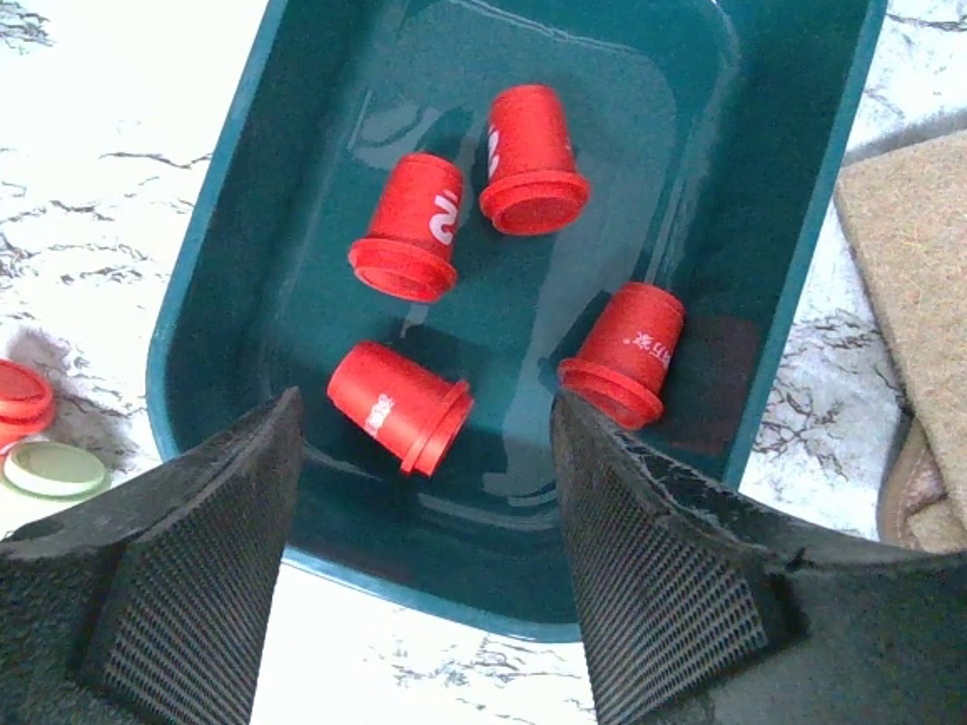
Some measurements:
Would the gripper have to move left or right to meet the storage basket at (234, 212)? left
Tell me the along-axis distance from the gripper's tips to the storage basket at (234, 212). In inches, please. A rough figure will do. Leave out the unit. 3
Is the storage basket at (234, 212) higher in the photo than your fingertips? yes
